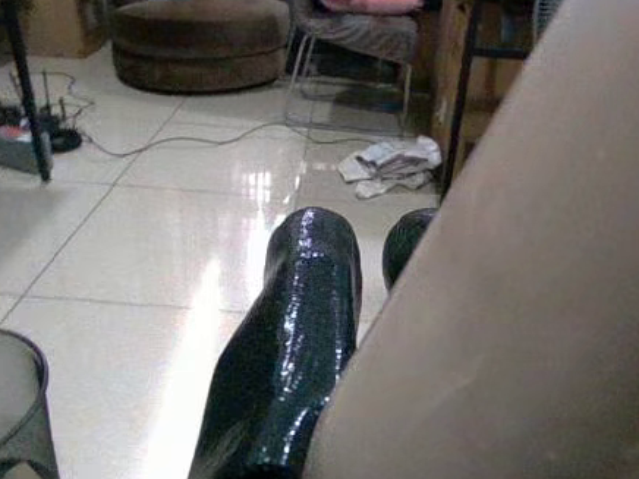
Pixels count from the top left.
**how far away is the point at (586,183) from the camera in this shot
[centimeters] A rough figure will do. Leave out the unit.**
6

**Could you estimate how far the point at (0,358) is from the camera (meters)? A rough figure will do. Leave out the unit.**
0.76

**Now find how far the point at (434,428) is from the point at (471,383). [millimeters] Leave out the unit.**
7

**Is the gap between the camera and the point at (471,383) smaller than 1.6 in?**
no

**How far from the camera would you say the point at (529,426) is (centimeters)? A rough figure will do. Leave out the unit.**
6

